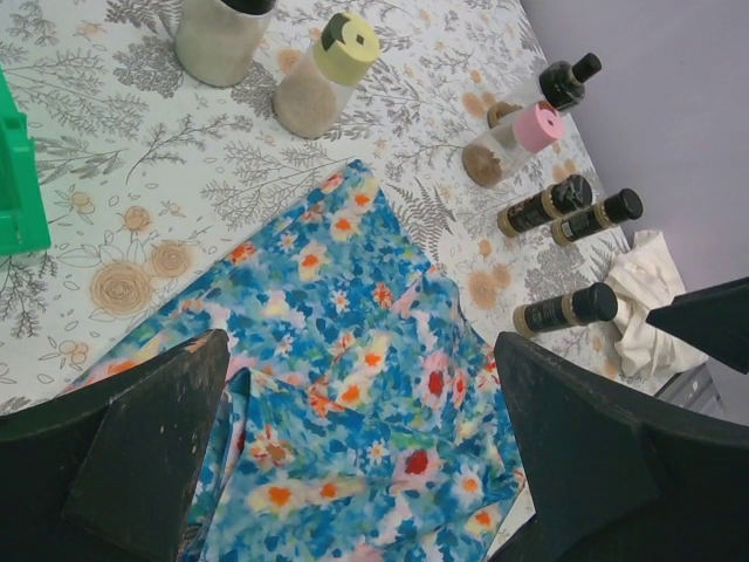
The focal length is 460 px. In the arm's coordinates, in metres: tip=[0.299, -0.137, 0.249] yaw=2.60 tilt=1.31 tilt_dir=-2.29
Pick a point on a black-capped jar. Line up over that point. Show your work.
Black-capped jar: at (568, 196)
Spot straight below the gripper: (193, 410)
Offset right in the image ≈ 0.332 m
Offset up in the image ≈ 0.234 m
Image right, in the arm's axes = (cos(yaw), sin(yaw)) = (cos(2.60), sin(2.60)) = (-0.857, 0.516)
Image up, in the arm's axes = (-sin(yaw), cos(yaw)) = (-0.516, -0.857)
Move = offset right · image right + offset up · image up = 0.332 · (-0.857, 0.516) + 0.234 · (-0.516, -0.857) = (-0.405, -0.029) m
Target = tip + move = (0.299, -0.137) + (-0.405, -0.029) = (-0.106, -0.166) m
Distance to move = √((-0.405)² + (-0.029)²) = 0.406 m
Lined up to begin with (within 0.02 m)? 0.406 ≥ 0.02, so no
